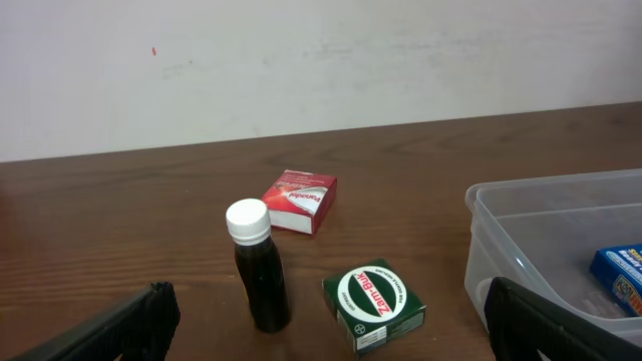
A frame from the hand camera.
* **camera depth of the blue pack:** 0.262 meters
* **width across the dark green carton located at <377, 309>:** 0.061 meters
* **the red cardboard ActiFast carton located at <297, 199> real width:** 0.076 meters
